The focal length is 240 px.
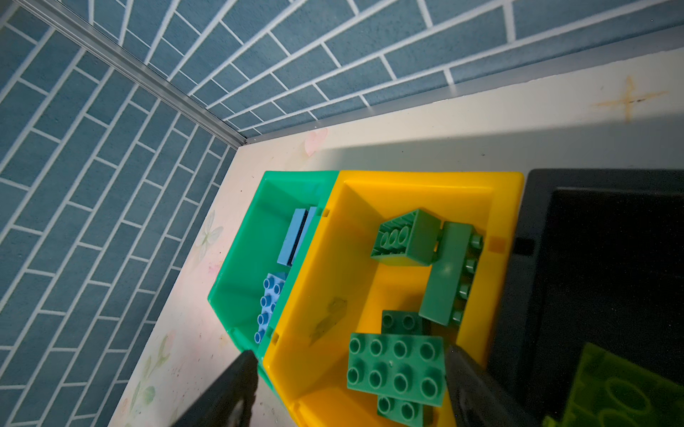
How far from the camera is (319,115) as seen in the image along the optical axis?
0.434m

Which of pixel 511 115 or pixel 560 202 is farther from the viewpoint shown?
pixel 511 115

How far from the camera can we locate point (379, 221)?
0.709 feet

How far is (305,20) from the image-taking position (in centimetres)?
27.5

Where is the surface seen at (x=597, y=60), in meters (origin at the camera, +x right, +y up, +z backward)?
(0.202, 0.125, -0.195)

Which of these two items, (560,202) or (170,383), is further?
(170,383)

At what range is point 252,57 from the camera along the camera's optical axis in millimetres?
361

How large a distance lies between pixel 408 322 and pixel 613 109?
197mm

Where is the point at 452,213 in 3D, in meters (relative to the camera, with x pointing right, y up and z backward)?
(0.069, 0.006, -0.160)

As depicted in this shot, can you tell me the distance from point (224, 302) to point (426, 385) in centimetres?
21.1

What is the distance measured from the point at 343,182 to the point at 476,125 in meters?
0.141

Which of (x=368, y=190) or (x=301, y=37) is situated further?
(x=301, y=37)

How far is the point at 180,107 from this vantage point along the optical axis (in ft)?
1.786

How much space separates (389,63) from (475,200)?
0.229 m

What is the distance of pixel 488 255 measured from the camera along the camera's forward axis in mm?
106

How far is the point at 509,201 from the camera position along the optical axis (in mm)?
109

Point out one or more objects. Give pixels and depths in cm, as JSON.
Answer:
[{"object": "yellow bin", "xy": [425, 182], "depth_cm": 14.1}]

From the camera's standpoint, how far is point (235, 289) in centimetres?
25.9
